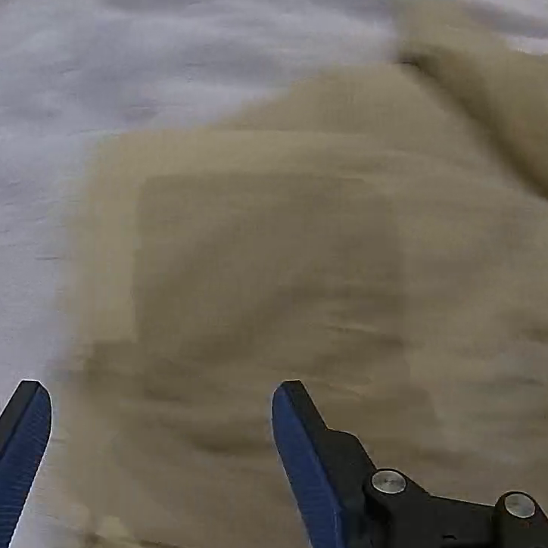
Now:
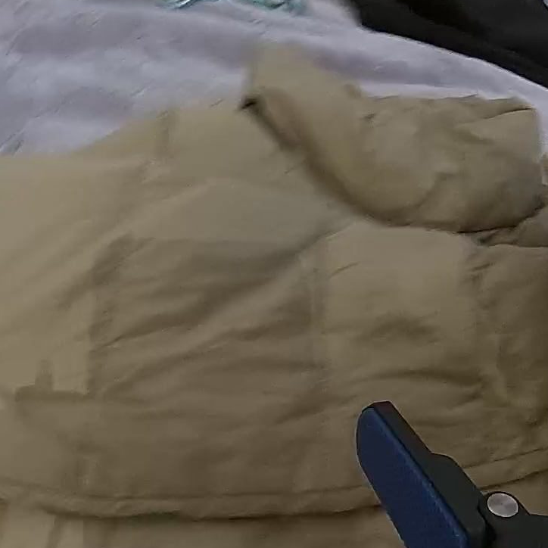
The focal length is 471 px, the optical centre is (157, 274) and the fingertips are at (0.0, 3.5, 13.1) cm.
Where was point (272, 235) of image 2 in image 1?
[480, 224]
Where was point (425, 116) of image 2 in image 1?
out of view
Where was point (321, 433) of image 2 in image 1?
[546, 457]
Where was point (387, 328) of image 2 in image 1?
out of view
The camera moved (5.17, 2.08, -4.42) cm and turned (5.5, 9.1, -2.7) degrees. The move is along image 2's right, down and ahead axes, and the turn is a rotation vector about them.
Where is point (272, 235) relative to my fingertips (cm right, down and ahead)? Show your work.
In image 1: (480, 224)
Lens distortion: too large to triangulate
Depth by eye ≈ 22.5 cm
Right of the camera = (x - centre x) × depth / focal length = (272 - 157) × 22.5 / 471 = 5.5 cm
Down from the camera = (y - centre y) × depth / focal length = (235 - 274) × 22.5 / 471 = -1.9 cm
From the fingertips = (right, down, depth) - fingertips = (5.5, -1.9, 22.5) - (0.0, 3.5, 13.1) = (5.5, -5.4, 9.4) cm
Between the fingers? no
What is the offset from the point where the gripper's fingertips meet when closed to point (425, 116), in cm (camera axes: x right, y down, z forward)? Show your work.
In image 1: out of view, so can't triangulate
Depth by eye ≈ 26.8 cm
Right of the camera ≈ 18.2 cm
Down from the camera ≈ -10.8 cm
From the fingertips = (right, down, depth) - fingertips = (18.2, -10.8, 26.8) - (0.0, 3.5, 13.1) = (18.2, -14.3, 13.7) cm
Between the fingers? no
